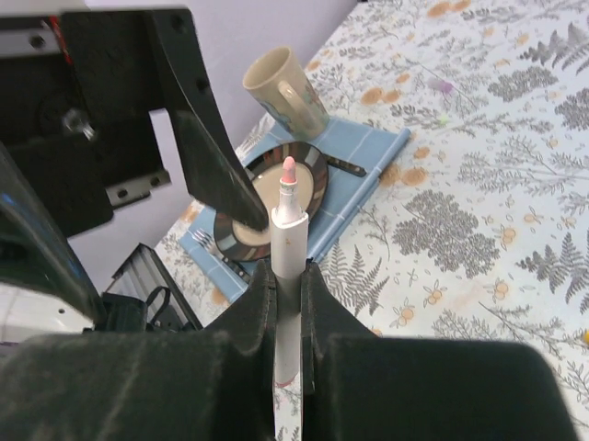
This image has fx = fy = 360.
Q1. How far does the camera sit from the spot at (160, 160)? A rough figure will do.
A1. The depth is 218 millimetres.

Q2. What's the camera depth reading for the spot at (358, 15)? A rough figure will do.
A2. Estimated at 775 millimetres.

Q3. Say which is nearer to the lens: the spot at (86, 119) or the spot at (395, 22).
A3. I'd say the spot at (86, 119).

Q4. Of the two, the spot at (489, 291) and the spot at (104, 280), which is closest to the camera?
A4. The spot at (489, 291) is closer.

